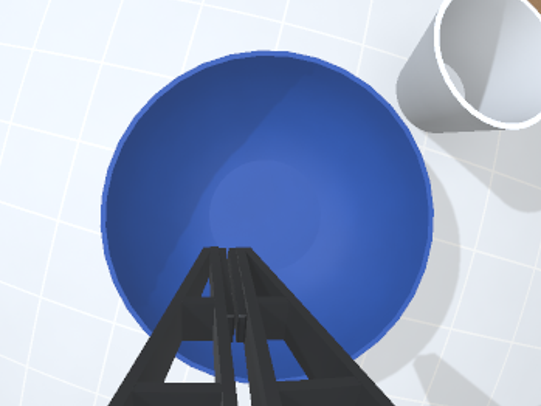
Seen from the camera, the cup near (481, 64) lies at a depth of 10.9 in.
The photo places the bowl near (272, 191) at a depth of 11.8 in.
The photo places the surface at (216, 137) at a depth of 11.3 in.
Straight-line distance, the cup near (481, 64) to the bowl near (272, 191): 6.5 in.
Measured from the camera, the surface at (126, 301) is 9.3 in away.
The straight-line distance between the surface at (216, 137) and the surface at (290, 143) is 1.9 in.
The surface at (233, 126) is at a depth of 11.3 in.
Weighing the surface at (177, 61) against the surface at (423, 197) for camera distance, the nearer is the surface at (423, 197).
